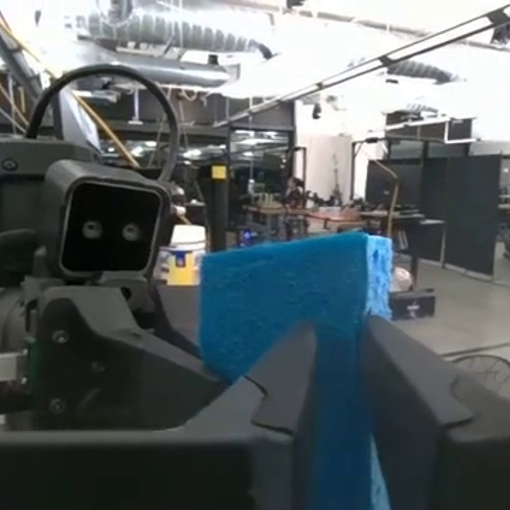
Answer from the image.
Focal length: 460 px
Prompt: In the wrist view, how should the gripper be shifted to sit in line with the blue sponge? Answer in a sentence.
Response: To center the blue sponge on the tool axis, the gripper moves 0.6 cm left and 0.8 cm up.

